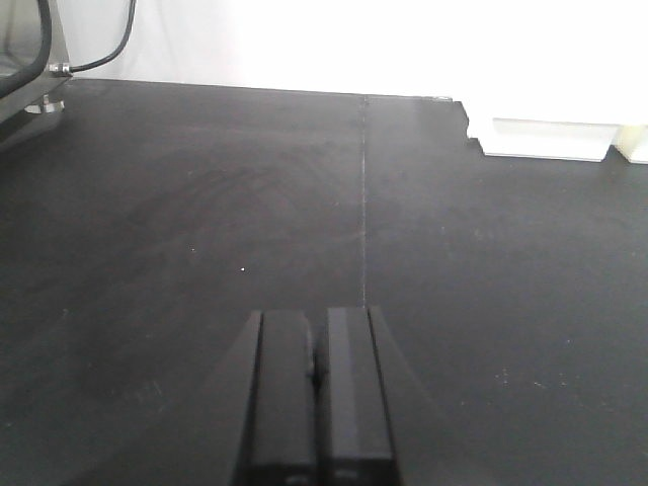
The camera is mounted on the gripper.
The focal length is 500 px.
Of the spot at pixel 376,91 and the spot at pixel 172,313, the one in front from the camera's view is the spot at pixel 172,313.
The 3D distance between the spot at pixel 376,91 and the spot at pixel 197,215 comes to 411 mm.
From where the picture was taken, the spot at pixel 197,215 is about 445 mm away.
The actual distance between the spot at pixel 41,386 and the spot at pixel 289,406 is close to 263 mm.
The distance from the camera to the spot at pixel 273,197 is 476 mm.
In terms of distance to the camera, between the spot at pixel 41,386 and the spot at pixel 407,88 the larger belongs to the spot at pixel 407,88.
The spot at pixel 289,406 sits 82 mm from the camera.
